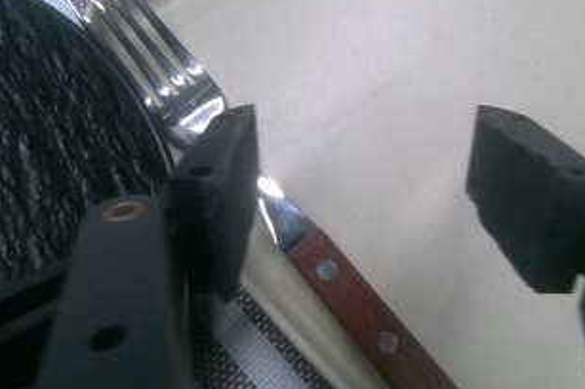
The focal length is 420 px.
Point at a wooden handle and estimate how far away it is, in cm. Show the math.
Position in the image: (410, 372)
Edge pixels: (360, 344), (394, 315)
Span in the image = √((394 - 360)² + (344 - 315)²) = 45 px
Actual span ≈ 1.2 cm
Depth = focal length × actual span / span in the image = 420 × 1.2 / 45 = 11.2 cm
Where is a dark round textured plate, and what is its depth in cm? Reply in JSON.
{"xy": [48, 142], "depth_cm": 12.2}
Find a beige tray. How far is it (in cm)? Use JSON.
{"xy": [363, 39], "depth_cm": 15.2}
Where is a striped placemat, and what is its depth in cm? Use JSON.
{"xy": [254, 370], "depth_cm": 12.6}
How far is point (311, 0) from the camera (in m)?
0.15
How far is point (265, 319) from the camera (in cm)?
13.0
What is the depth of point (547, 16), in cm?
16.4
